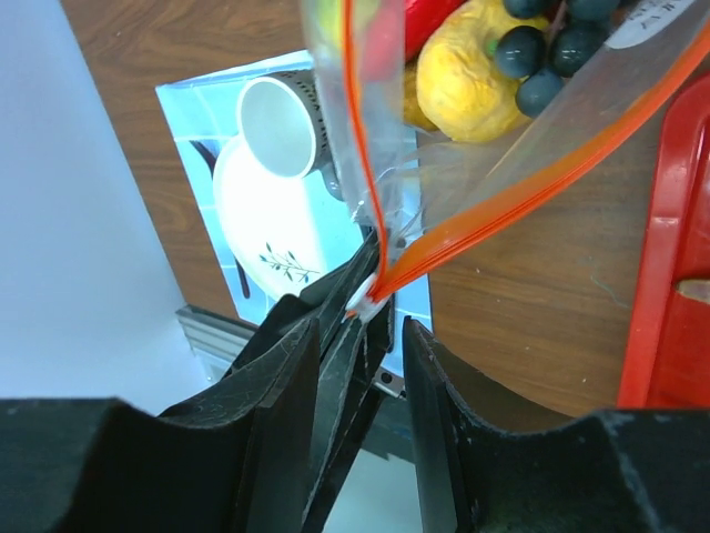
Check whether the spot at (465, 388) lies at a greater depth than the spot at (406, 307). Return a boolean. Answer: false
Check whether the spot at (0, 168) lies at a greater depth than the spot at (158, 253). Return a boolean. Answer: false
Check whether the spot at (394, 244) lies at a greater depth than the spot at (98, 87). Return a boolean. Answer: false
